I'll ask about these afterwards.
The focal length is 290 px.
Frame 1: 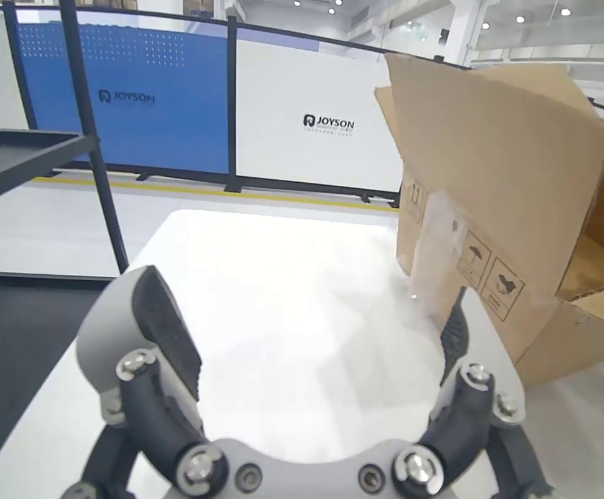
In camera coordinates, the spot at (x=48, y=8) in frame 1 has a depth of 1.8 meters.
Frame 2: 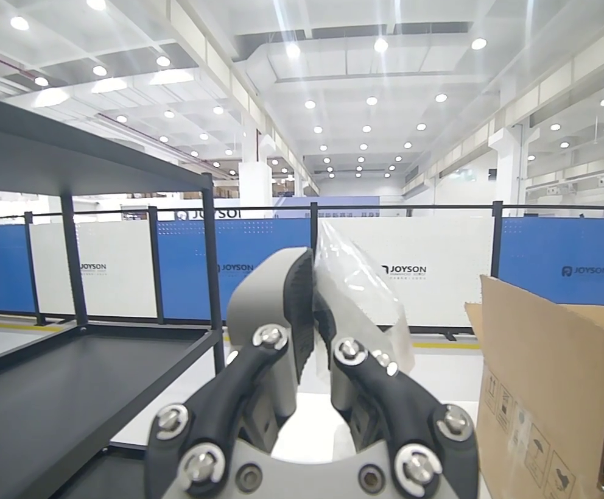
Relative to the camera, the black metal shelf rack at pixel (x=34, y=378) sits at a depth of 0.5 meters.
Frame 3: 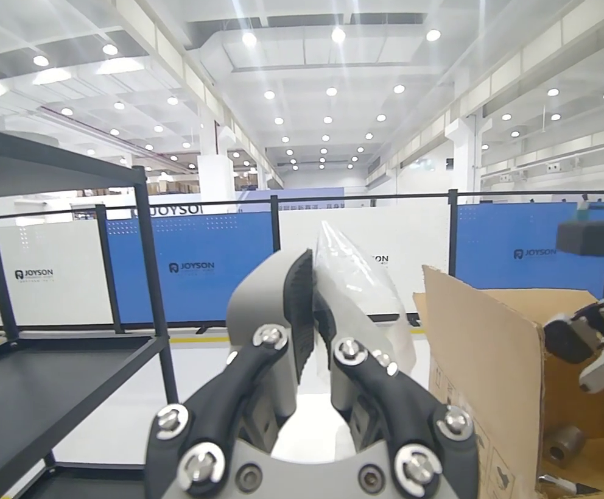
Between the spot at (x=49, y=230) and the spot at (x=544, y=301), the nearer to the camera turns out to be the spot at (x=544, y=301).
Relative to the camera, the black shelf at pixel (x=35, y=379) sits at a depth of 0.5 meters.
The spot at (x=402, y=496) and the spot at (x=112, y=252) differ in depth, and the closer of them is the spot at (x=402, y=496).
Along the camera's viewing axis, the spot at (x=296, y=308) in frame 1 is 0.4 meters out.
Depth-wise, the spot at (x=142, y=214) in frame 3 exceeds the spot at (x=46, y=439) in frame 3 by 0.3 meters.
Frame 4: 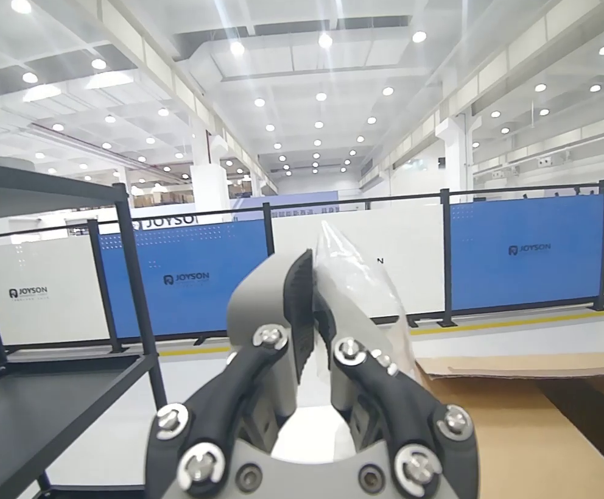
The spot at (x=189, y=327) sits 2.5 meters from the camera.
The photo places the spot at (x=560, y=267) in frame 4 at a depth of 2.4 meters.
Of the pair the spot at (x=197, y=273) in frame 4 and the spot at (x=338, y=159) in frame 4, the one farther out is the spot at (x=338, y=159) in frame 4.
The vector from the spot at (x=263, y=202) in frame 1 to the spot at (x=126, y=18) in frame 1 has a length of 1.5 meters.
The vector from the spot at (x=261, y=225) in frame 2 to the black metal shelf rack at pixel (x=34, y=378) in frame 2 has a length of 2.1 meters.
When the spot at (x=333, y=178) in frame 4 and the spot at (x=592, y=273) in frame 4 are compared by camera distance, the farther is the spot at (x=333, y=178) in frame 4.
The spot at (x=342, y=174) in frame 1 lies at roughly 2.5 meters from the camera.
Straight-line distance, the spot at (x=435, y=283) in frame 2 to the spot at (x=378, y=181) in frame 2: 5.7 meters.
